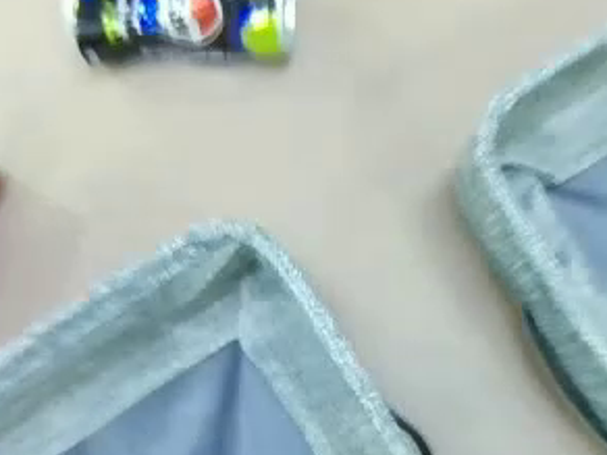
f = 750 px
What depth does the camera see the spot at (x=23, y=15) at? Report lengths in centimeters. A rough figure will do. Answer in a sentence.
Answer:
The camera sees the spot at (x=23, y=15) at a depth of 42cm.
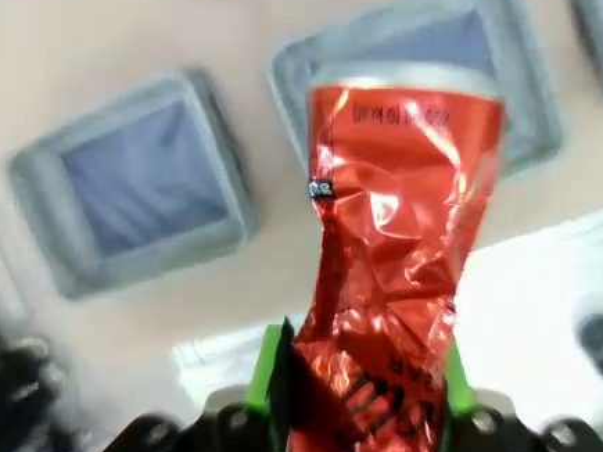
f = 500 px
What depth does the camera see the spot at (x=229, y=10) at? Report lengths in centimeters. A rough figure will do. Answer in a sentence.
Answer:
The camera sees the spot at (x=229, y=10) at a depth of 56cm.
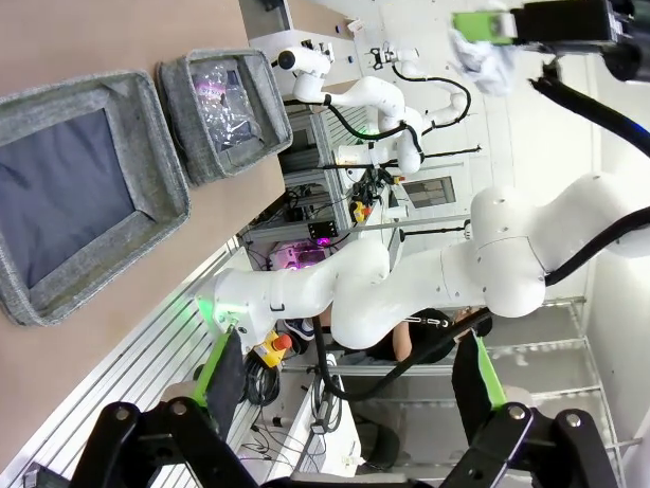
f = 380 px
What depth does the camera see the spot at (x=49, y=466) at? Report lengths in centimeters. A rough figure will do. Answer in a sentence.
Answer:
The camera sees the spot at (x=49, y=466) at a depth of 41cm.
